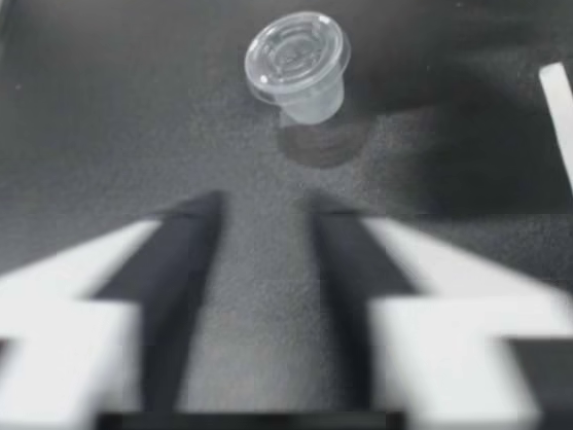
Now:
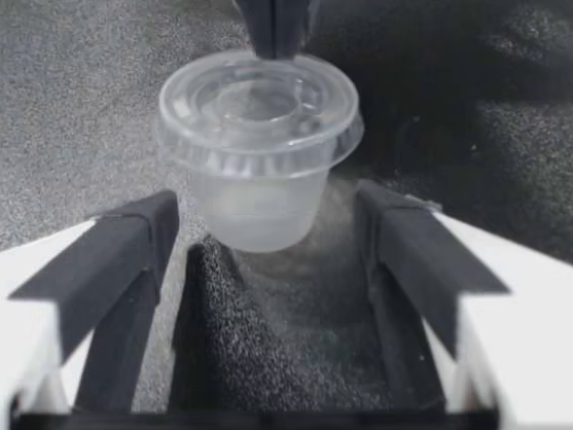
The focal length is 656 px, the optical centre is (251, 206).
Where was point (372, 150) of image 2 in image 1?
[370, 83]
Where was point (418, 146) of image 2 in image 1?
[396, 76]
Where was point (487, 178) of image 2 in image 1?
[434, 85]
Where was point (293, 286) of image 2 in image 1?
[329, 153]
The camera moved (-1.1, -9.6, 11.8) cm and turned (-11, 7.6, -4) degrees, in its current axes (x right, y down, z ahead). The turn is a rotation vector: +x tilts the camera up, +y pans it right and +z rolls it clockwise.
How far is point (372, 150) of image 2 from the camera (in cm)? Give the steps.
In image 1: (370, 83)
Lens distortion: small
Without the rotation = (370, 83) rotated by (11, -7.6, 4) degrees = (299, -45)
Disparity in y = -45 - 150 = -195 px
Pixels from centre = -45 - 206 = -251 px
Depth = (focal length * move down - pixels from centre * move ahead) / disparity = (656 * (-9.6) - (-251) * 11.8) / (-195) = (-6297.6 - (-2961.8)) / (-195) = -3335.8 / (-195) = 17.1 cm
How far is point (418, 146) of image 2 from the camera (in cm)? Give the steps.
In image 1: (396, 76)
Lens distortion: small
Without the rotation = (396, 76) rotated by (11, -7.6, 4) degrees = (326, -49)
Disparity in y = -49 - 146 = -195 px
Pixels from centre = -49 - 206 = -255 px
Depth = (focal length * move down - pixels from centre * move ahead) / disparity = (656 * (-9.6) - (-255) * 11.8) / (-195) = (-6297.6 - (-3009)) / (-195) = -3288.6 / (-195) = 16.9 cm
